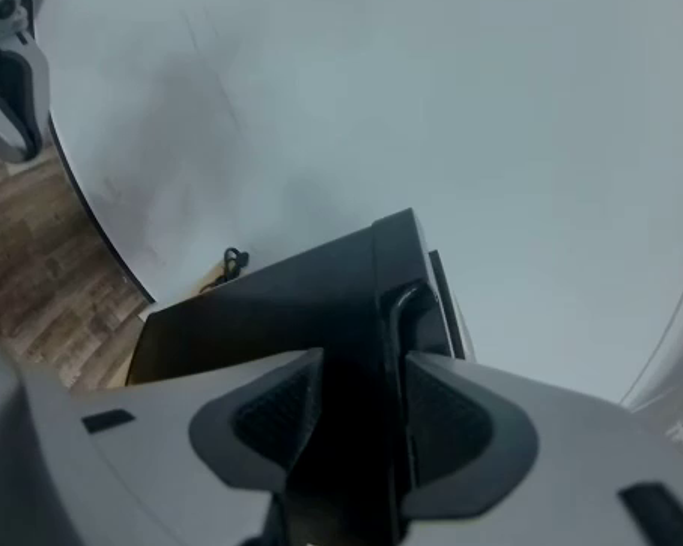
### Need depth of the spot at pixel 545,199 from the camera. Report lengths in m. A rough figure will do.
0.34 meters, roughly.

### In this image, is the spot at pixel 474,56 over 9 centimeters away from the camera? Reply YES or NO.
YES

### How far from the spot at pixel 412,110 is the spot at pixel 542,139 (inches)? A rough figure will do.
Best guess: 10 inches.

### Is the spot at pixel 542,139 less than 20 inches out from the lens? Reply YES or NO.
YES

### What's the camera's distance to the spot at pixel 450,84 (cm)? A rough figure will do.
Its depth is about 27 centimeters.

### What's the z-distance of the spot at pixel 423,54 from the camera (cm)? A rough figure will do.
Roughly 25 centimeters from the viewpoint.

